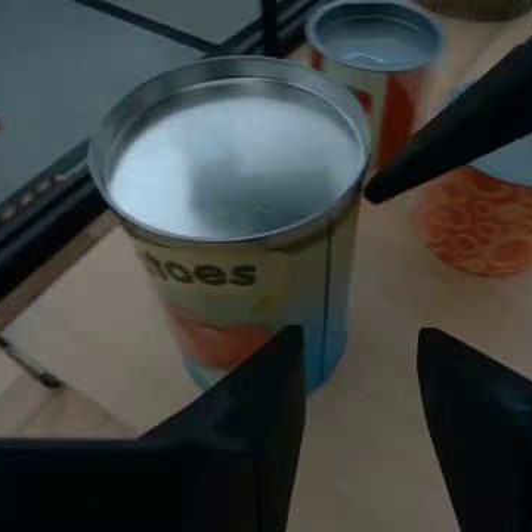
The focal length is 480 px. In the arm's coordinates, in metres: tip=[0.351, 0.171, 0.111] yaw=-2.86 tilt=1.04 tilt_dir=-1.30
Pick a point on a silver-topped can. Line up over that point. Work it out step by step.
Silver-topped can: at (232, 228)
Spot straight below the gripper: (353, 458)
Offset right in the picture: about -0.030 m
Offset up in the picture: about 0.015 m
Picture right, in the arm's axes = (cos(yaw), sin(yaw)) = (cos(-2.86), sin(-2.86)) = (-0.961, -0.278)
Picture up, in the arm's axes = (-sin(yaw), cos(yaw)) = (0.278, -0.961)
Move = offset right * picture right + offset up * picture up = -0.030 * (-0.961, -0.278) + 0.015 * (0.278, -0.961) = (0.033, -0.006) m
Target = tip + move = (0.351, 0.171) + (0.033, -0.006) = (0.384, 0.165) m
Length of the move = sqrt(0.033^2 + (-0.006)^2) = 0.034 m
Lined up already (within 0.02 m)? 0.034 >= 0.02, so no
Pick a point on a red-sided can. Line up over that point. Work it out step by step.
Red-sided can: at (371, 52)
Spot straight below the gripper: (353, 458)
Offset right in the picture: about 0.009 m
Offset up in the picture: about 0.159 m
Picture right, in the arm's axes = (cos(yaw), sin(yaw)) = (cos(-2.86), sin(-2.86)) = (-0.961, -0.278)
Picture up, in the arm's axes = (-sin(yaw), cos(yaw)) = (0.278, -0.961)
Move = offset right * picture right + offset up * picture up = 0.009 * (-0.961, -0.278) + 0.159 * (0.278, -0.961) = (0.036, -0.155) m
Target = tip + move = (0.351, 0.171) + (0.036, -0.155) = (0.387, 0.016) m
Length of the move = sqrt(0.036^2 + (-0.155)^2) = 0.159 m
Lined up already (within 0.02 m)? 0.159 >= 0.02, so no
